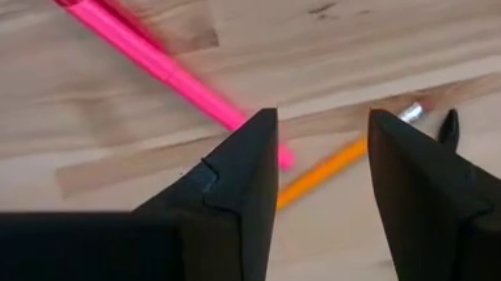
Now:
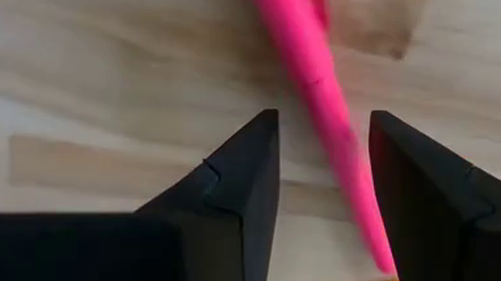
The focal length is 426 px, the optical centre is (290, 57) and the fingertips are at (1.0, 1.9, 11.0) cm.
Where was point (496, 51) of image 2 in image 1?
[268, 16]
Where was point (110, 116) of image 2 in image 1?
[93, 139]
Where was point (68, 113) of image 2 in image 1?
[72, 147]
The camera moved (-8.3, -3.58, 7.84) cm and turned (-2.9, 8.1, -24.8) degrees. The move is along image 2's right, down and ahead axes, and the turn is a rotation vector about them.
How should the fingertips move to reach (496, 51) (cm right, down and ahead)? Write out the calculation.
Same point in image 1: (268, 16)
Lens distortion: small
With the camera's turn undone = (268, 16) rotated by (2.9, -8.1, 24.8) degrees = (233, -25)
Disparity in x = 233 - 496 = -263 px
Pixels from centre = 233 - 290 = -57 px
Depth = (focal length * move right - pixels from centre * move ahead) / disparity = (426 * (-8.3) - (-57) * 7.84) / (-263) = (-3535.8 - (-446.88)) / (-263) = -3088.92 / (-263) = 11.7 cm
Right of the camera = (x - centre x) * depth / focal length = (496 - 290) * 11.7 / 426 = 5.7 cm
Down from the camera = (y - centre y) * depth / focal length = (51 - 57) * 11.7 / 426 = -0.2 cm
From the fingertips = (right, down, depth) - fingertips = (5.7, -0.2, 11.7) - (1.0, 1.9, 11.0) = (4.7, -2.1, 0.7) cm
Is that point where the fingertips would close? maybe
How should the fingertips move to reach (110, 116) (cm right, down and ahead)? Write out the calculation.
Same point in image 1: (93, 139)
Lens distortion: small
With the camera's turn undone = (93, 139) rotated by (2.9, -8.1, 24.8) degrees = (3, 13)
Disparity in x = 3 - 110 = -107 px
Pixels from centre = 3 - 290 = -287 px
Depth = (focal length * move right - pixels from centre * move ahead) / disparity = (426 * (-8.3) - (-287) * 7.84) / (-107) = (-3535.8 - (-2250.08)) / (-107) = -1285.72 / (-107) = 12.0 cm
Right of the camera = (x - centre x) * depth / focal length = (110 - 290) * 12.0 / 426 = -5.1 cm
Down from the camera = (y - centre y) * depth / focal length = (116 - 57) * 12.0 / 426 = 1.7 cm
From the fingertips = (right, down, depth) - fingertips = (-5.1, 1.7, 12.0) - (1.0, 1.9, 11.0) = (-6.1, -0.2, 1.0) cm
Is that point where the fingertips would close? no
